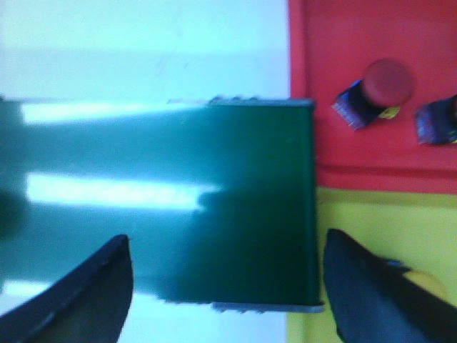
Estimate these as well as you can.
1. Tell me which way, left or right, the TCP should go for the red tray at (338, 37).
Right.
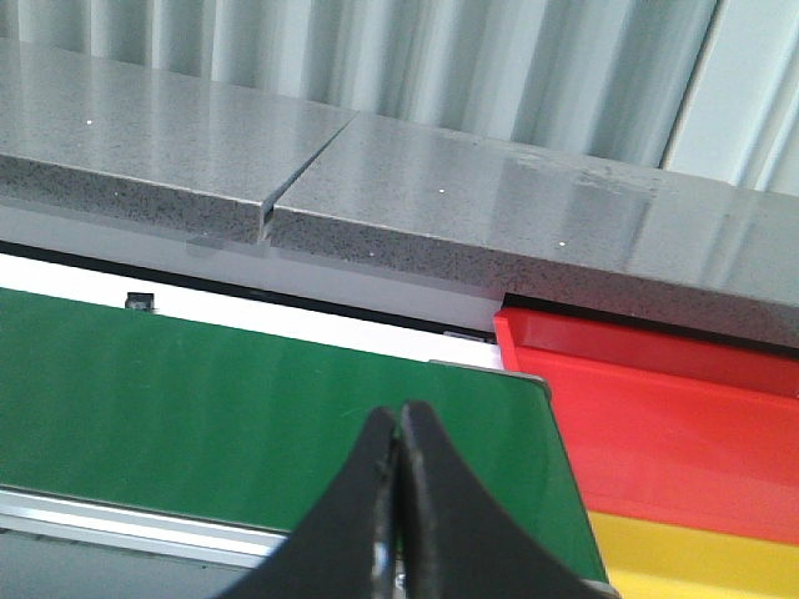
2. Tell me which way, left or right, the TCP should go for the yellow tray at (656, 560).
Right.
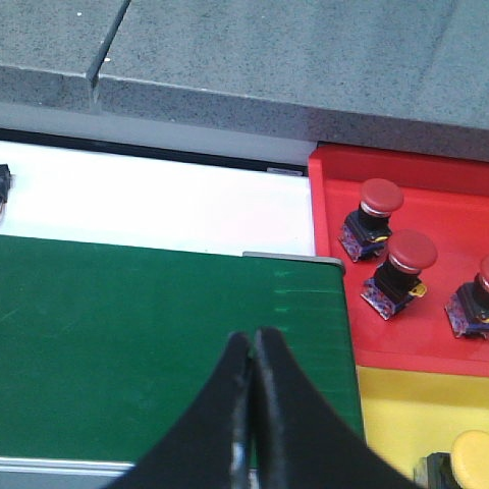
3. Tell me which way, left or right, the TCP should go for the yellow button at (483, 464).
Right.
